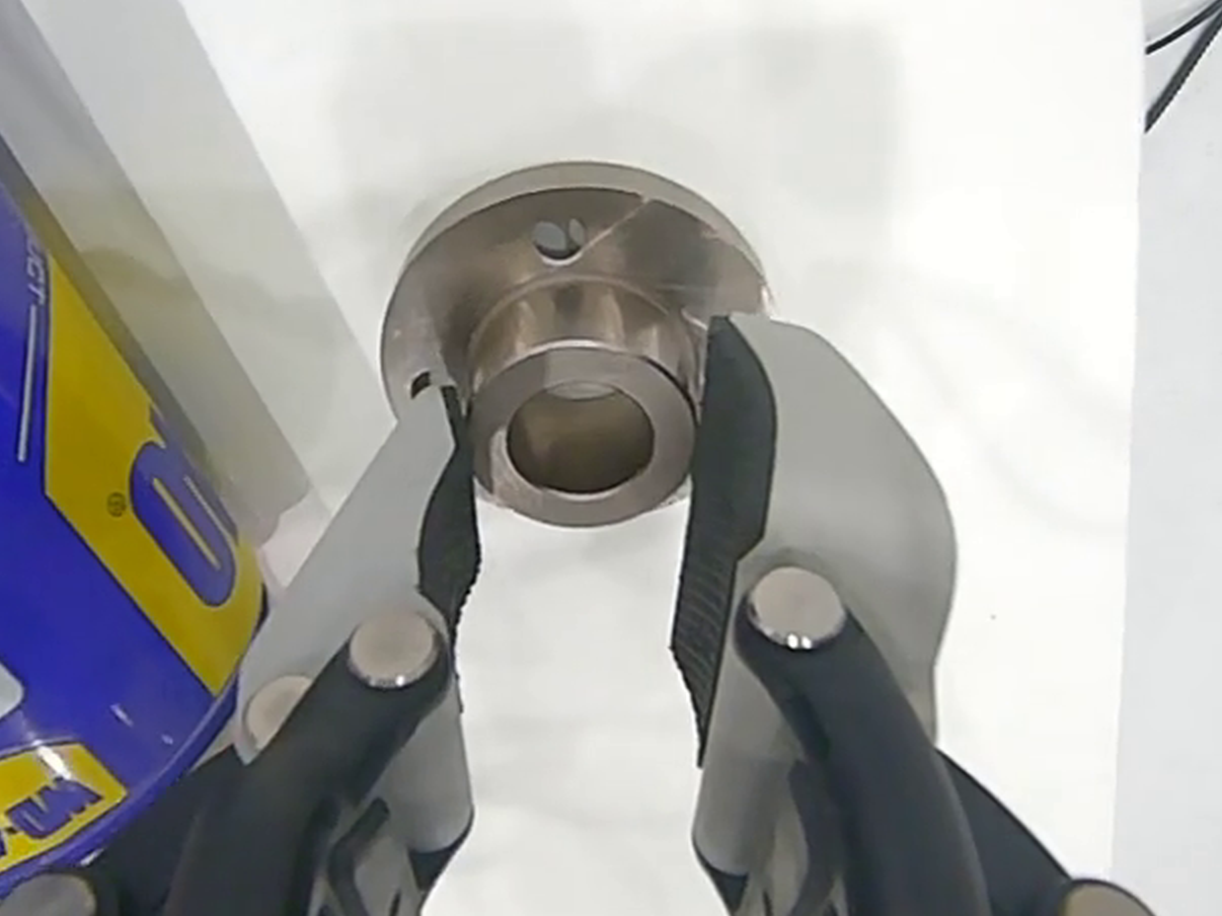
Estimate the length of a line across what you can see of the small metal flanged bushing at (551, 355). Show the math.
True size ~ 4.5 cm
Opposite edges: (490, 495), (634, 170)
Apparent size = sqrt((634 - 490)**2 + (495 - 170)**2) = 355 px
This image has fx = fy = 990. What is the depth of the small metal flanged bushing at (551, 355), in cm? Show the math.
Depth = focal length * true size / apparent size = 990 * 4.5 / 355 = 12.5 cm
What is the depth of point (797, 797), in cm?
7.5
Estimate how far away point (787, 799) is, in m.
0.078
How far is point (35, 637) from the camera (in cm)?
10.5
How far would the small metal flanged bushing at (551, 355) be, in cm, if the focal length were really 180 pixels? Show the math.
Depth = focal length * true size / apparent size = 180 * 4.5 / 355 = 2.3 cm
